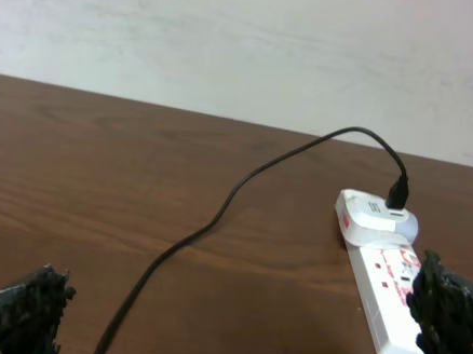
Query: How far left or right should I steer the arm to line up with the white adapter located at column 378, row 228 in m? Leave out the unit. Count left as positive.
Result: -0.138
Query: What's the approach-axis offset to the white adapter located at column 378, row 228 from the fingertips in m? Leave out the unit.
Result: 0.207
